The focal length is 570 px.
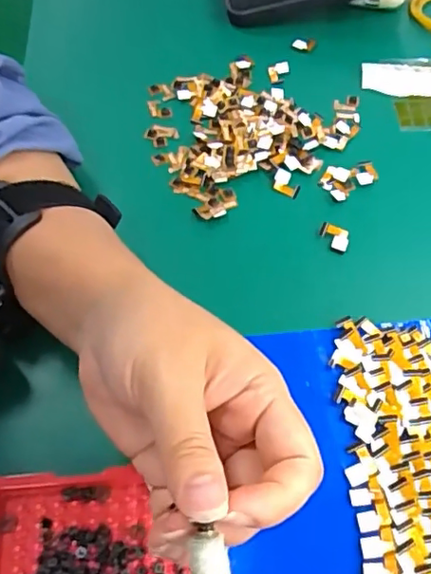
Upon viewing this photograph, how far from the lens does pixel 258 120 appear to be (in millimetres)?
370

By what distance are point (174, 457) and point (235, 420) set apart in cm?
3.5

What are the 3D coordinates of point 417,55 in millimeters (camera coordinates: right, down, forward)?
(157, -180, 424)

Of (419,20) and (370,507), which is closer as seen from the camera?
(370,507)

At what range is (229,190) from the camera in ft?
1.152

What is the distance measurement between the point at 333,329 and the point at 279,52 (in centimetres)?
23.1

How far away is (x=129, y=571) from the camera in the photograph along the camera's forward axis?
25.1 cm

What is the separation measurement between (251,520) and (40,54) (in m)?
0.404

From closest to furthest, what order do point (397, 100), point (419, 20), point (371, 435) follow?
point (371, 435), point (397, 100), point (419, 20)

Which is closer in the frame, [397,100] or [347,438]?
[347,438]

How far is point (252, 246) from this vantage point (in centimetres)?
35.4

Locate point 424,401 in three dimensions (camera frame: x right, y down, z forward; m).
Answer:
(0.106, 0.057, 0.289)

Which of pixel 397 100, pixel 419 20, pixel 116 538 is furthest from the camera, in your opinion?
pixel 419 20

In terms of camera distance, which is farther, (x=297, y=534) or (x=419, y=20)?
(x=419, y=20)

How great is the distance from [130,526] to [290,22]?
1.189ft

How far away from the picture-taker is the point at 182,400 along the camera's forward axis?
19.7cm

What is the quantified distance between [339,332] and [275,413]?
0.113m

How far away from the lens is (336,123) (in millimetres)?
383

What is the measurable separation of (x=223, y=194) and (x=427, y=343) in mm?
147

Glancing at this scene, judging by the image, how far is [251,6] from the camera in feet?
1.374

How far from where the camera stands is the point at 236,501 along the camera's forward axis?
0.591 ft

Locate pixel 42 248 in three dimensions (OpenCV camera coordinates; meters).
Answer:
(-0.077, -0.018, 0.255)

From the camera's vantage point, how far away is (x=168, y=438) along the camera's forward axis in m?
0.189
